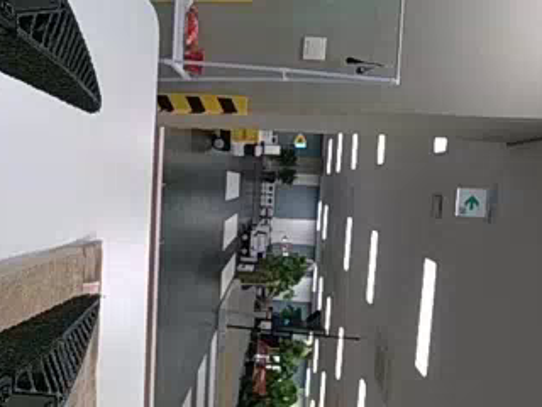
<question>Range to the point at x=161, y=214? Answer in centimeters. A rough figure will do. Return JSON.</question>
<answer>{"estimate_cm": 324}</answer>
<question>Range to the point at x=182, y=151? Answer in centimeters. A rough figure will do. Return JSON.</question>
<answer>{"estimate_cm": 374}</answer>
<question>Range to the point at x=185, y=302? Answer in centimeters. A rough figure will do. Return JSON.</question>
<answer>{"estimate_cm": 422}</answer>
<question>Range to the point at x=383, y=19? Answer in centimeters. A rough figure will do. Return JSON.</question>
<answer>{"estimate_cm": 205}</answer>
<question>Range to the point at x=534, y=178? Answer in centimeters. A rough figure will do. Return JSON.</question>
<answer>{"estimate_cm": 256}</answer>
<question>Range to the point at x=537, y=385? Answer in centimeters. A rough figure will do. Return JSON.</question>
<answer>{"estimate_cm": 242}</answer>
